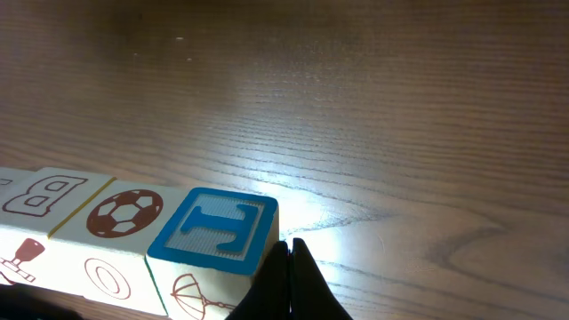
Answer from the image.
true distance pixel (235, 65) to pixel (366, 18) = 10.4 centimeters
d(pixel (17, 53), pixel (415, 252)) = 40.2 centimeters
which nearer pixel (366, 18) or pixel (415, 252) = pixel (366, 18)
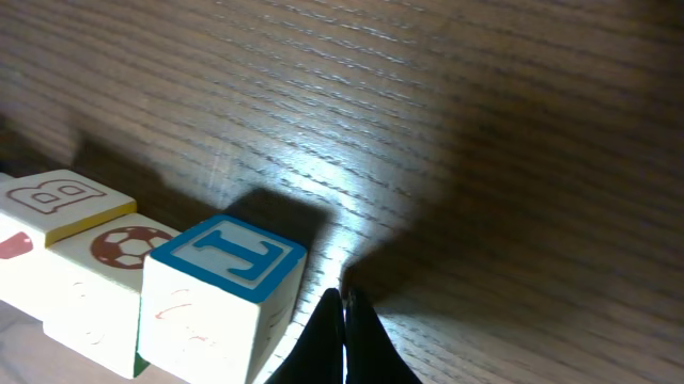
true distance pixel (270, 292) to pixel (186, 40) = 6.9 centimeters
d(pixel (227, 154), pixel (47, 175)) = 6.3 centimeters
which nearer pixel (47, 175) or pixel (219, 291) = pixel (219, 291)
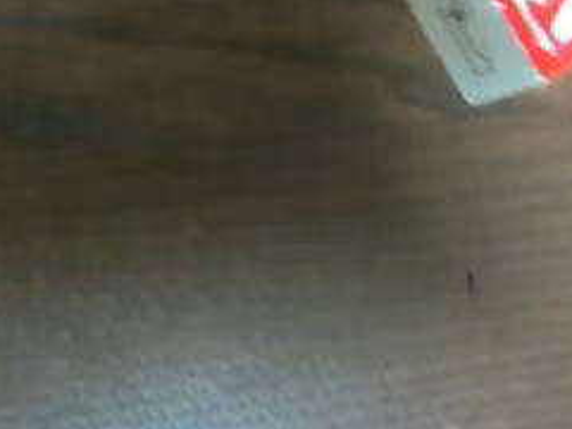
true distance pixel (394, 41) to pixel (566, 318) = 7.4 centimeters
d(pixel (125, 396), pixel (179, 384)) = 1.1 centimeters
